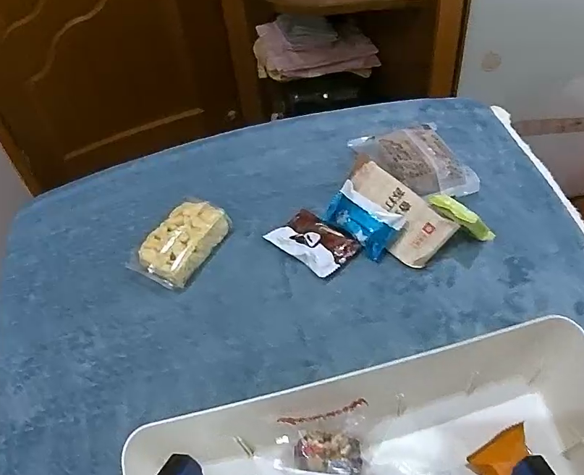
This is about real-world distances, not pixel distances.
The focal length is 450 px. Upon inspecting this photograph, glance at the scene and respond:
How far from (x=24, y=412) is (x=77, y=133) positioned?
131.2 cm

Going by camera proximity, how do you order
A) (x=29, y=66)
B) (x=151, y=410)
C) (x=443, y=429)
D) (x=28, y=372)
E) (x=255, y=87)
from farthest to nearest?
(x=255, y=87) → (x=29, y=66) → (x=28, y=372) → (x=151, y=410) → (x=443, y=429)

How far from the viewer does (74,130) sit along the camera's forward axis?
142.3 centimetres

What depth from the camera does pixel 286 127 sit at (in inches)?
22.25

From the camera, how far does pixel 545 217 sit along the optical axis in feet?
1.40

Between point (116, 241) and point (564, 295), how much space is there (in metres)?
0.47

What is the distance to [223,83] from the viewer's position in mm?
1470

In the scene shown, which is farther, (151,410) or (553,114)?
(553,114)

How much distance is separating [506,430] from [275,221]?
29.5cm

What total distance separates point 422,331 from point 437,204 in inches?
4.59

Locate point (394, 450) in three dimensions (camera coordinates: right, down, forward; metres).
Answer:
(0.073, 0.154, 0.292)

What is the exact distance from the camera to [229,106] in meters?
1.54

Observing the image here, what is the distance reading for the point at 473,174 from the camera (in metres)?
0.45

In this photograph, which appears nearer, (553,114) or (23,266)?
(23,266)

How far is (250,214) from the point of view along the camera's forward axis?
0.47m

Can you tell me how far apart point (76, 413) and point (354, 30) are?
116.7cm

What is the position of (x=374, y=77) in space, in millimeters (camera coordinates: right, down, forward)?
(210, -450, 1167)

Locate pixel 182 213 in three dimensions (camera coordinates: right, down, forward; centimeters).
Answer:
(-11.1, -2.8, 44.5)

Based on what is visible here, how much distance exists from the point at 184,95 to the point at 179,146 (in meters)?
0.99

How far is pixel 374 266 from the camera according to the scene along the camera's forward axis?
0.41 metres

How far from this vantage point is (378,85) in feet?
3.83

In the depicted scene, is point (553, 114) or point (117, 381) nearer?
point (117, 381)

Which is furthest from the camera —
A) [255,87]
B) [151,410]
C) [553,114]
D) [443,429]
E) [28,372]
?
[255,87]
